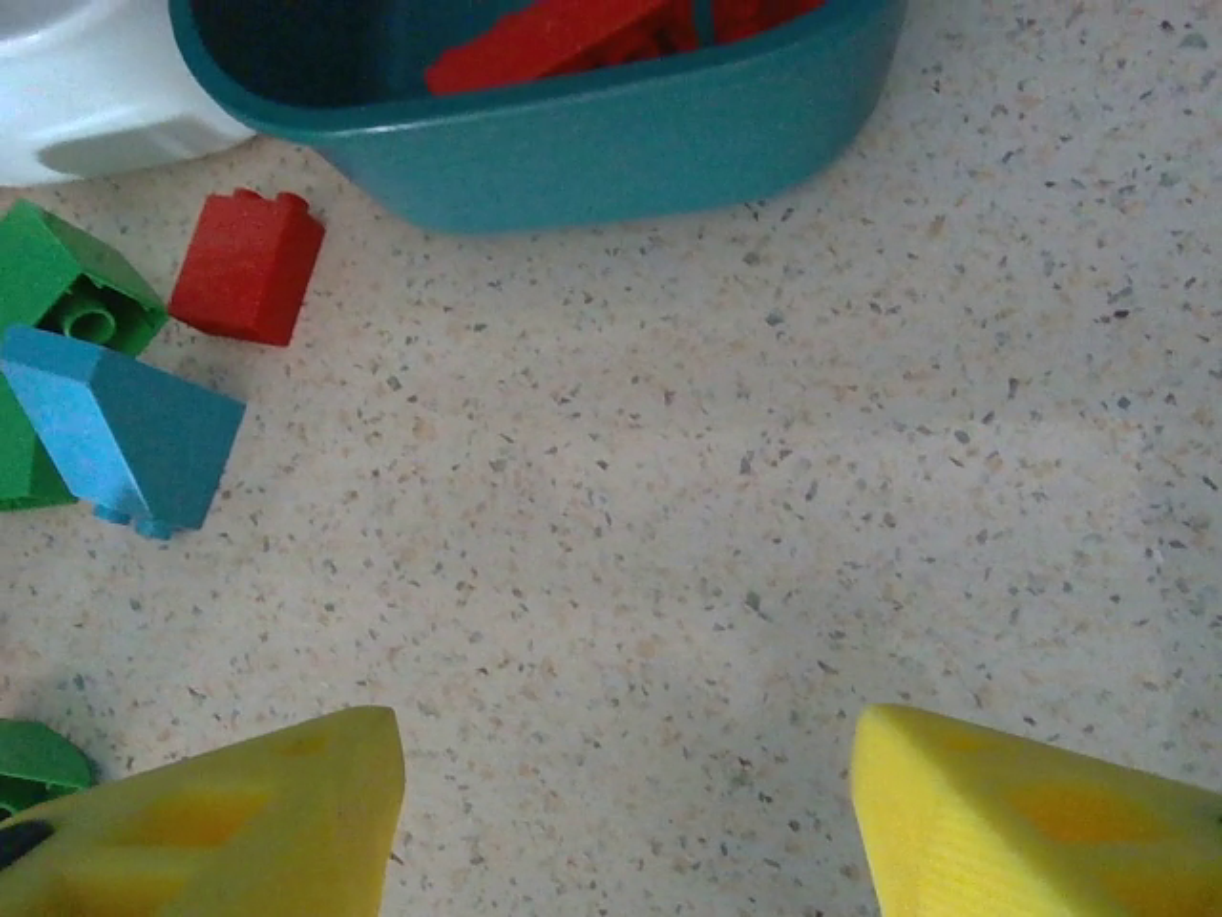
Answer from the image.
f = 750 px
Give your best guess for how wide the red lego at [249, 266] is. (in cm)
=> Around 3.4 cm.
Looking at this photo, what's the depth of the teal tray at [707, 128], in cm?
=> Around 14.5 cm.
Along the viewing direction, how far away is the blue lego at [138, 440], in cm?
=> Around 18.5 cm.
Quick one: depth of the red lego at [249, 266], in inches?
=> Around 8.1 in.
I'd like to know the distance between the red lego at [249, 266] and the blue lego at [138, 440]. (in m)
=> Around 0.056 m.
